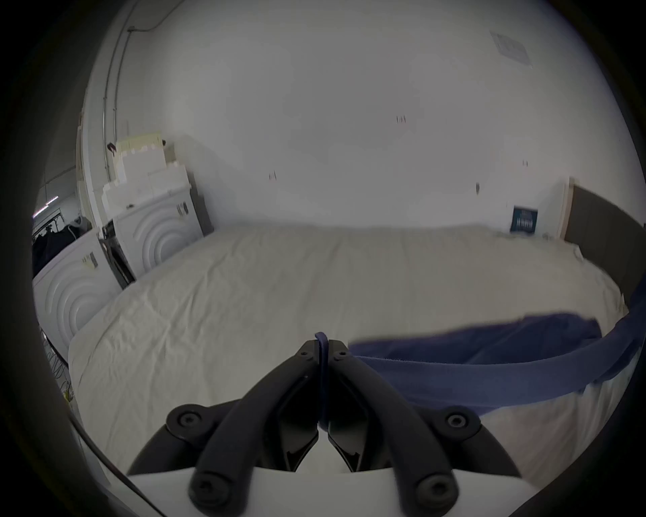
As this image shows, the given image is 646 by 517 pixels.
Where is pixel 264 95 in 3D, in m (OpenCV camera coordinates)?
(-0.291, -0.813, 0.685)

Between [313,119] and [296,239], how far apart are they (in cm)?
54.7

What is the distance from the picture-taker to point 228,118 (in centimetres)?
79.6

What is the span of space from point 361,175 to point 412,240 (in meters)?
0.367

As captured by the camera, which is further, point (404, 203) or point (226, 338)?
point (404, 203)

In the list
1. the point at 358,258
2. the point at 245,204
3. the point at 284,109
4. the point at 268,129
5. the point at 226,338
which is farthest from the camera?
the point at 245,204

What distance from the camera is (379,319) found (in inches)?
13.22

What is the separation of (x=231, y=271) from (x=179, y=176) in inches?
36.85

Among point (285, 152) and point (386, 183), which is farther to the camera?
point (285, 152)

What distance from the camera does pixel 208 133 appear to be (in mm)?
876

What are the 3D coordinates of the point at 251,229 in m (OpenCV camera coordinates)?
(-0.379, -0.153, 0.945)

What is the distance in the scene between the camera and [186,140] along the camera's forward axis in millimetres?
947

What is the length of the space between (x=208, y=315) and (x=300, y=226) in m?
0.587

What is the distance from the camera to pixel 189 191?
3.218 ft

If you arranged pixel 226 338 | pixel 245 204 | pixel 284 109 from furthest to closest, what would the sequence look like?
pixel 245 204 → pixel 284 109 → pixel 226 338

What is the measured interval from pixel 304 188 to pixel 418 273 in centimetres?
66.7

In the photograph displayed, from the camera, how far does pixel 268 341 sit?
1.049ft

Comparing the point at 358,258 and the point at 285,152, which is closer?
the point at 358,258

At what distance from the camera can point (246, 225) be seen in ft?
3.371

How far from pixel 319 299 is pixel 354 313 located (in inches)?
3.51

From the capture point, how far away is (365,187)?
2.583ft

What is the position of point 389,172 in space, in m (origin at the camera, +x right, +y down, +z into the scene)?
(0.276, -0.364, 0.723)

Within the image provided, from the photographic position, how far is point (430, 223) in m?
0.761
